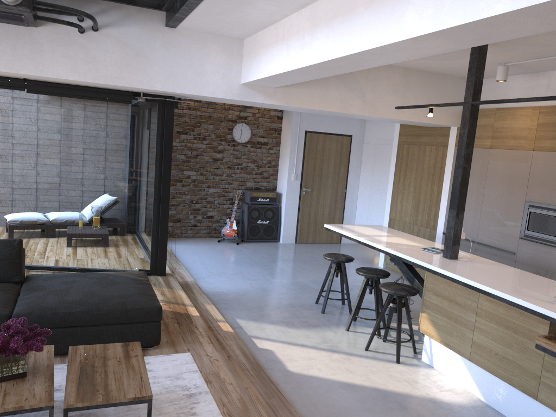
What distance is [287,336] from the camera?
4.66m

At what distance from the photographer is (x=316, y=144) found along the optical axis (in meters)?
8.97

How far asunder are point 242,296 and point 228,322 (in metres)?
0.88

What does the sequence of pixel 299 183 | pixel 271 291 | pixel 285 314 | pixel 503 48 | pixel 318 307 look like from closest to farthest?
pixel 503 48
pixel 285 314
pixel 318 307
pixel 271 291
pixel 299 183

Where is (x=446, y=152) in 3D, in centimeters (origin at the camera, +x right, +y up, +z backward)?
(227, 85, -651)

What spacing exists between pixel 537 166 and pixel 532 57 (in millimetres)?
1182

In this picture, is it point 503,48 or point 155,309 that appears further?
point 503,48

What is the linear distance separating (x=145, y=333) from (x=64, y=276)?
988mm

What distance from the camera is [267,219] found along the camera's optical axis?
898 cm

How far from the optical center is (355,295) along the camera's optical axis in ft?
20.2

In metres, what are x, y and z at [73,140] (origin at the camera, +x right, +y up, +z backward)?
(-2.26, 0.83, -5.31)

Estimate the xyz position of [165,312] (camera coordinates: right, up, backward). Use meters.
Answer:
(-1.04, -0.89, -4.46)

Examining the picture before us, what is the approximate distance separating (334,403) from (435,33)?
2554 millimetres

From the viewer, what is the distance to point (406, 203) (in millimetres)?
7254

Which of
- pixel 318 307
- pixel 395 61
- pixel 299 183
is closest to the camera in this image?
pixel 395 61

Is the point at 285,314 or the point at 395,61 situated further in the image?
the point at 285,314

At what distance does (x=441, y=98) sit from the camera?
20.0 feet

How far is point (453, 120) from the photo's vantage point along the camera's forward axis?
6.21 metres

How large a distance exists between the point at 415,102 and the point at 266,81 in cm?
221

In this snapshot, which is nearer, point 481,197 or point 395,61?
point 395,61

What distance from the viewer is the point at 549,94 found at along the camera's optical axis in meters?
5.27

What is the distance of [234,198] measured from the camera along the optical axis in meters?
9.04

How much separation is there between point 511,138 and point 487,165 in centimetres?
44
